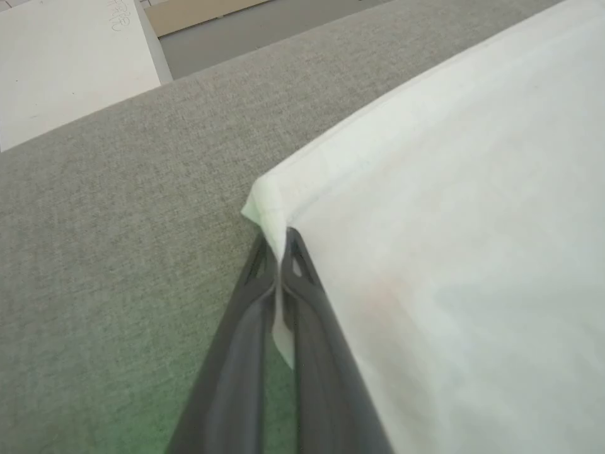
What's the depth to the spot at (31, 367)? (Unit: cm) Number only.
8.5

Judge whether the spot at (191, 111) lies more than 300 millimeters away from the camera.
nope

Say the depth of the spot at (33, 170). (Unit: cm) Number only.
11.4

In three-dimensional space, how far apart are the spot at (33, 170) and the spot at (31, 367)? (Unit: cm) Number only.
7.9

